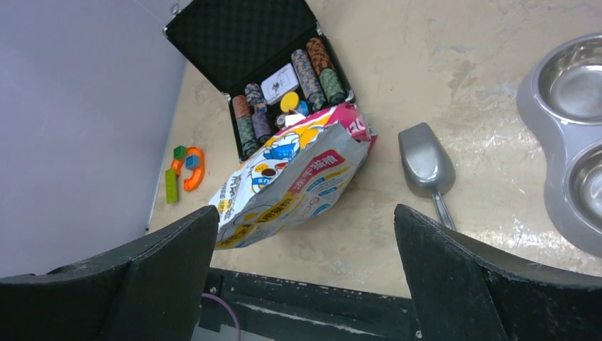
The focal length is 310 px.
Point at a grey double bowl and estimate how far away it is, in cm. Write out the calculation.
Position in the image: (532, 92)
Edge pixels: (559, 46), (559, 231)
Span in pixels = 231 − 46 = 185 px
Real span ≈ 26.0 cm
Depth = focal length × real span / span in pixels = 310 × 26.0 / 185 = 43.6 cm
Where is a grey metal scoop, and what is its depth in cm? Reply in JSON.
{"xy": [424, 163], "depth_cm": 50.2}
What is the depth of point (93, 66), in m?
0.83
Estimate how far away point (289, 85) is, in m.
0.71
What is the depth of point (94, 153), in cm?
82.1
